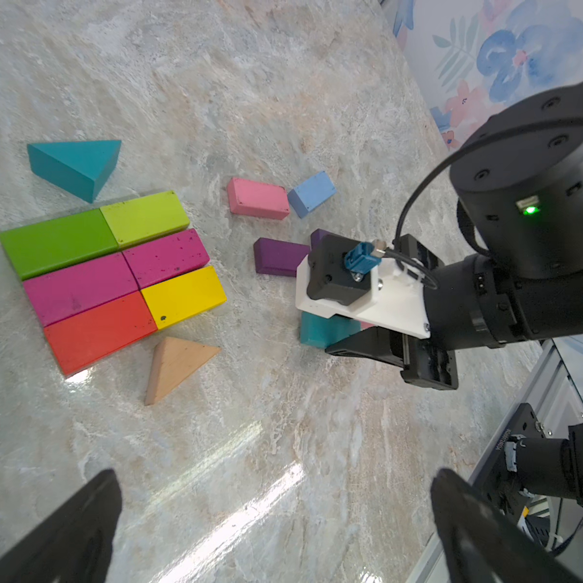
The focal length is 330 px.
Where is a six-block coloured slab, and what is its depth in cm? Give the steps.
Pixel: (82, 286)
Edge pixels: (72, 266), (89, 308)
Apparent span = sqrt((89 - 72)**2 + (308 - 266)**2) = 45 px
Physical span ~ 2.8 cm
Distance = focal length * physical span / apparent span = 330 * 2.8 / 45 = 20.5 cm
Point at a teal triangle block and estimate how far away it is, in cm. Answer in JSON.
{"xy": [76, 164], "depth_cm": 21.7}
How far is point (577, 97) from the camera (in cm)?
13.6
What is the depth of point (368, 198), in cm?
43.5
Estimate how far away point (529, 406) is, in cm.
48.9
